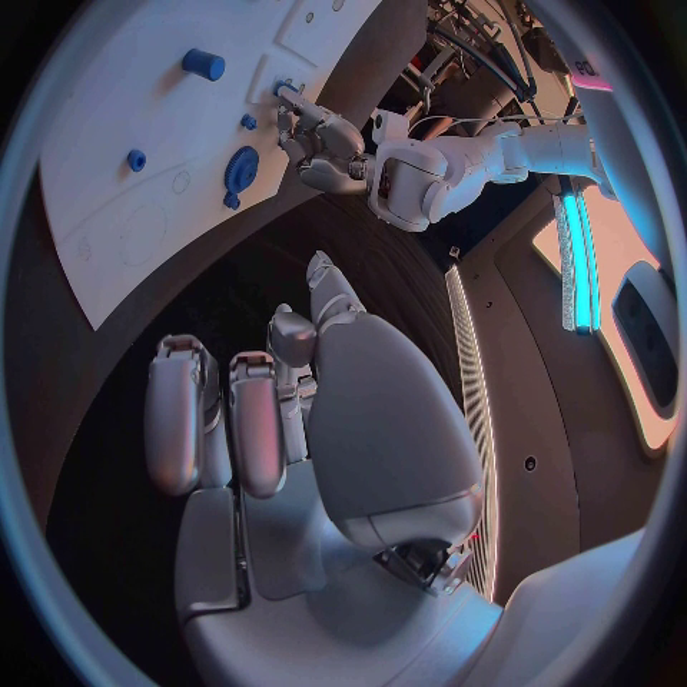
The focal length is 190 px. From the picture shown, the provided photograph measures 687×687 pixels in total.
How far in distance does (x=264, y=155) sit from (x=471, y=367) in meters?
1.99

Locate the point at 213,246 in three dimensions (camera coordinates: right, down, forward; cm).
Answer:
(-22.9, -14.3, 29.7)

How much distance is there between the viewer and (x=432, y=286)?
219.2 cm

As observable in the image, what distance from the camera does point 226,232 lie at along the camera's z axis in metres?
0.31

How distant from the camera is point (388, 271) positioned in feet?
5.03

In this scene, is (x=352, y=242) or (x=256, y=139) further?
(x=352, y=242)

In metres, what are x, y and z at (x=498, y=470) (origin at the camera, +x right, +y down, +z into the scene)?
(1.086, 0.685, 0.929)

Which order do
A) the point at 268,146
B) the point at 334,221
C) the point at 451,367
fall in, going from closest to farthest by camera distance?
the point at 268,146, the point at 334,221, the point at 451,367

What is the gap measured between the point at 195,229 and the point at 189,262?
0.06 metres

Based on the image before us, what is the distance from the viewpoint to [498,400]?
1.20 m

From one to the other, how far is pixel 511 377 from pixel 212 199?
191.0cm

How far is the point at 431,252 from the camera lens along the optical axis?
270.7 centimetres

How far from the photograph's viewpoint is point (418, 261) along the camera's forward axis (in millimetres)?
2219

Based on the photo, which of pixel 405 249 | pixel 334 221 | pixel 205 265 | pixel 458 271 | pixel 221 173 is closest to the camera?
pixel 221 173

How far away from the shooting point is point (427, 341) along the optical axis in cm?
150.1

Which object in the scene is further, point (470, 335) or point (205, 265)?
point (470, 335)

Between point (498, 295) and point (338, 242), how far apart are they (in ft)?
6.17

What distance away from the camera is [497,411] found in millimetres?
1163

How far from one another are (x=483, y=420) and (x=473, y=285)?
1.61m

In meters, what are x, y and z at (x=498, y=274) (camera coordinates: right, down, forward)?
(2.005, -0.697, 1.858)

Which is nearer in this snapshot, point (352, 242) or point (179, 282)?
point (179, 282)

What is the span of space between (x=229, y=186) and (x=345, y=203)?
1.58 m

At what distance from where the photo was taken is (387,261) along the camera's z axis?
1.60 m
